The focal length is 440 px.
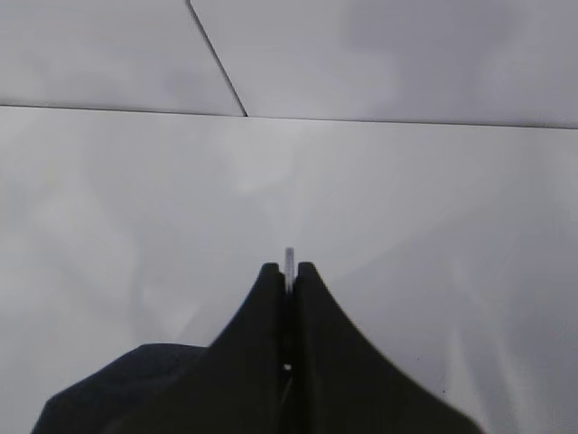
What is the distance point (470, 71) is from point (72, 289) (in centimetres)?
33.4

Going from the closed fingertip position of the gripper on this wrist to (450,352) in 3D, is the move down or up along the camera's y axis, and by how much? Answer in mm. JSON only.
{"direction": "down", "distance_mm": 64}

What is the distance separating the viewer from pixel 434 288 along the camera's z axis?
0.285 meters

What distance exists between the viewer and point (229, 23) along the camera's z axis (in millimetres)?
287

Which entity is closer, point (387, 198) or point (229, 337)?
point (229, 337)

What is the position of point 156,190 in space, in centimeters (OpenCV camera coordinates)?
(-11.5, -0.9, 37.9)

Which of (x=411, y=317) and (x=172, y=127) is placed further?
(x=172, y=127)

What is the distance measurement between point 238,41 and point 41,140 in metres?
0.257

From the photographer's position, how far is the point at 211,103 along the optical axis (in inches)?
15.22

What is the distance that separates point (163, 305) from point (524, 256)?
250 millimetres

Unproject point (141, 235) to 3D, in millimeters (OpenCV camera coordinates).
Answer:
(-122, 28, 362)

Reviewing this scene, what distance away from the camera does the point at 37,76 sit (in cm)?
40.1

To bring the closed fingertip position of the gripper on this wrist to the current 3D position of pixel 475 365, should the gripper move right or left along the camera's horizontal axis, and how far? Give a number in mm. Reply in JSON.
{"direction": "right", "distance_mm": 108}

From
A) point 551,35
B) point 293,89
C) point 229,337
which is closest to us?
point 229,337

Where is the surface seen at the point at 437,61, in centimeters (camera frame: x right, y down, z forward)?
(9.4, -8.9, 28.7)

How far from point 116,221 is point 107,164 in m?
0.064

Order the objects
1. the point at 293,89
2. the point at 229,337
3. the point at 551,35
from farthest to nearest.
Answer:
1. the point at 293,89
2. the point at 551,35
3. the point at 229,337

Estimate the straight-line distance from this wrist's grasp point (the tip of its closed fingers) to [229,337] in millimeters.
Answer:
40

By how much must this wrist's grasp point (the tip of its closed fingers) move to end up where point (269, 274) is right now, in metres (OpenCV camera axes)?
(-0.004, -0.007, -0.013)

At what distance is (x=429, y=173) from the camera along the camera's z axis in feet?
1.076

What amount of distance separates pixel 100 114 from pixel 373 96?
269 millimetres

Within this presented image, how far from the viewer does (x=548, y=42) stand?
255 millimetres

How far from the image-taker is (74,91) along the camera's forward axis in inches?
16.36

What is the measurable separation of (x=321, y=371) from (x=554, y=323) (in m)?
0.242

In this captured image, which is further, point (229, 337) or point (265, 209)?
point (265, 209)

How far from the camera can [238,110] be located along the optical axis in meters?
0.388

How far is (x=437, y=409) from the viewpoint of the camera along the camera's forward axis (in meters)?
0.061
